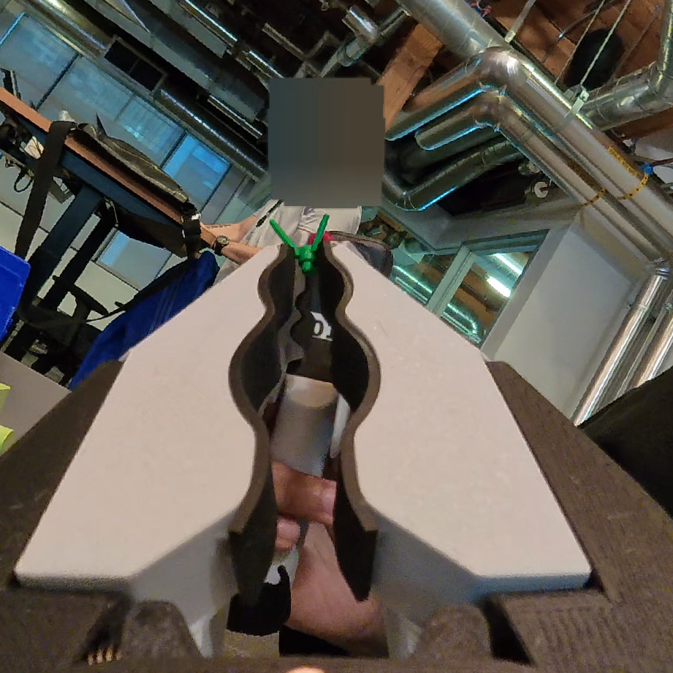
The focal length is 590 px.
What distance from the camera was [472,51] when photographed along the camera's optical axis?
284.6cm

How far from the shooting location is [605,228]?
131.05 inches

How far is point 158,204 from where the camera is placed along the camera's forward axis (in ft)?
5.668

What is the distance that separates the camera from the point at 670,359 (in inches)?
125.56

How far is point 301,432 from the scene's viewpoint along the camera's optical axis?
0.252 m

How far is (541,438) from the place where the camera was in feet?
0.275

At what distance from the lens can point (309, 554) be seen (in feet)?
0.912

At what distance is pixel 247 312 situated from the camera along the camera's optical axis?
106 mm

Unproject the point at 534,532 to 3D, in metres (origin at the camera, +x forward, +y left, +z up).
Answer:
(0.071, -0.023, -0.023)

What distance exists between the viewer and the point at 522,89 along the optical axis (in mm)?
2660
